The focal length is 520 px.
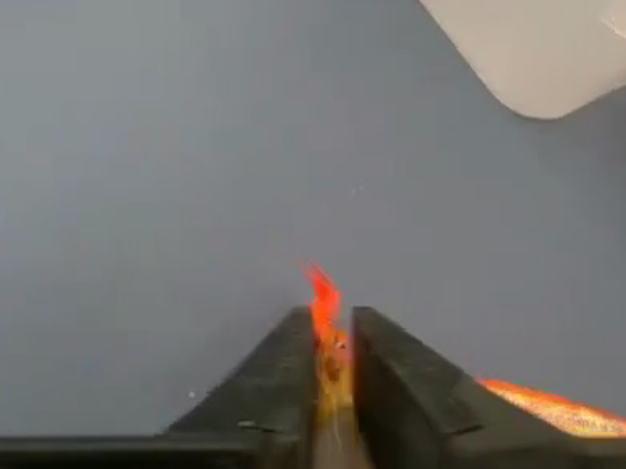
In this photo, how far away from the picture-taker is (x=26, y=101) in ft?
0.440

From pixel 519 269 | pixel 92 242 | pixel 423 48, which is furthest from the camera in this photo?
pixel 423 48

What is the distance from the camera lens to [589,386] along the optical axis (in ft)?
0.465

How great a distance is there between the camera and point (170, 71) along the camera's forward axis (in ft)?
0.482

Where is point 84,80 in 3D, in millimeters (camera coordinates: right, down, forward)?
(-63, -42, 140)

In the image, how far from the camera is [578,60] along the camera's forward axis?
0.145 m

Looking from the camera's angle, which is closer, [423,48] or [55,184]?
[55,184]

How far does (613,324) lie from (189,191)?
4.90 inches

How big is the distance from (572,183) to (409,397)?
0.123 metres

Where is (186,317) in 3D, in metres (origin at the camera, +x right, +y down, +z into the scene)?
(-0.031, 0.020, 0.124)

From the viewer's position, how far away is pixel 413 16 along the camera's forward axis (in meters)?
0.176

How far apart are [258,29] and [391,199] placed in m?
0.067

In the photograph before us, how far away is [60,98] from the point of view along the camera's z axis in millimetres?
136

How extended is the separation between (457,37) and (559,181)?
0.057 m

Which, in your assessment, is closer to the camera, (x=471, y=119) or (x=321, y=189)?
(x=321, y=189)

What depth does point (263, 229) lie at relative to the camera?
13.7 centimetres

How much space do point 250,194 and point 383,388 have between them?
0.240ft

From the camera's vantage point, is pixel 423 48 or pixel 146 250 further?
pixel 423 48

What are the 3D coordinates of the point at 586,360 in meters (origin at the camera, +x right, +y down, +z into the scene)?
(0.074, 0.035, 0.144)

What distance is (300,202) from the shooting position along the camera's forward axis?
0.466 ft

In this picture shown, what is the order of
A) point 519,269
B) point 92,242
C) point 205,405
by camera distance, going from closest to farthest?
point 205,405 → point 92,242 → point 519,269

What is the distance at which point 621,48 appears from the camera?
137mm

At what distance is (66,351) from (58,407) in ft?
0.040
